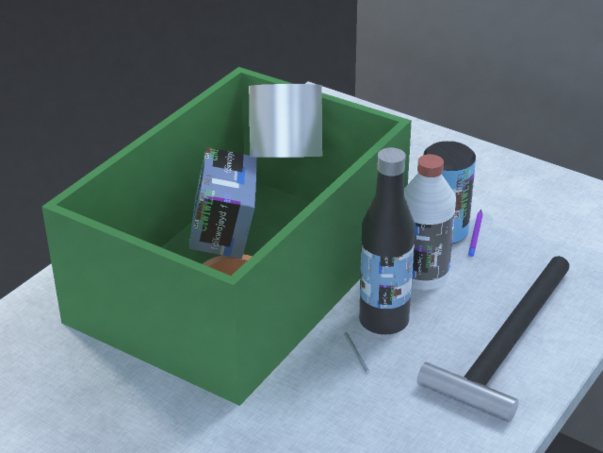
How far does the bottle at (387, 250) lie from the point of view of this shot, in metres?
~1.29 meters
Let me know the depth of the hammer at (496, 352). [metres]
~1.30 meters
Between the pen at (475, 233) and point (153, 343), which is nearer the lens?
point (153, 343)
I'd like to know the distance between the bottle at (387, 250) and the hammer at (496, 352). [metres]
~0.17 meters
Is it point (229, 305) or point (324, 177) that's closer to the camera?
point (229, 305)
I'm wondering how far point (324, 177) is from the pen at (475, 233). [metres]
~0.21 meters
